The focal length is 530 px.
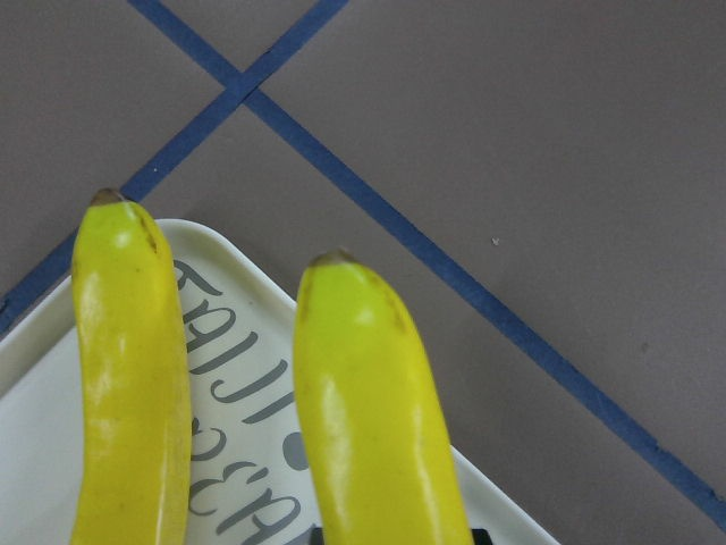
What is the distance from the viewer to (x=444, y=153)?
0.234m

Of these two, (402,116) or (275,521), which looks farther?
(402,116)

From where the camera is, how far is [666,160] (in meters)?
0.242

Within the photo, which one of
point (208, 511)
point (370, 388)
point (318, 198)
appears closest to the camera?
point (370, 388)

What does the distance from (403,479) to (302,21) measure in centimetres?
20.1

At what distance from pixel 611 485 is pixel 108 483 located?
0.626ft

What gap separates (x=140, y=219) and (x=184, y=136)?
0.195 feet

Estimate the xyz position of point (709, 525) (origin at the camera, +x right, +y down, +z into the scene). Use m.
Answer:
(0.144, 0.104, 0.218)

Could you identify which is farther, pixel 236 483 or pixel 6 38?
pixel 6 38

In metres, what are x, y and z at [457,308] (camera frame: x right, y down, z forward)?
(0.040, 0.014, 0.224)

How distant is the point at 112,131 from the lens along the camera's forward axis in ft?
0.736

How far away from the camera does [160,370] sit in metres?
0.174

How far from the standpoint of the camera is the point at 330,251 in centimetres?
22.0

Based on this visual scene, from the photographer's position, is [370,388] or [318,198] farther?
[318,198]

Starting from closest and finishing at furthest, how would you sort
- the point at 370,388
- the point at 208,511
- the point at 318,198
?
the point at 370,388 → the point at 208,511 → the point at 318,198

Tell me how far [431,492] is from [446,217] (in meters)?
0.124

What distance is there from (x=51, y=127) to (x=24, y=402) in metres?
0.113

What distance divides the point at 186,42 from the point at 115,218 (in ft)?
0.328

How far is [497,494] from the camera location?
206 mm

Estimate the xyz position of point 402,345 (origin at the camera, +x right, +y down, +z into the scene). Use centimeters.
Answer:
(1.1, 2.0, 15.2)

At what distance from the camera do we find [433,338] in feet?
0.724

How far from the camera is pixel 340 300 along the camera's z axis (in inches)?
6.08

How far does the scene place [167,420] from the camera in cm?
17.2
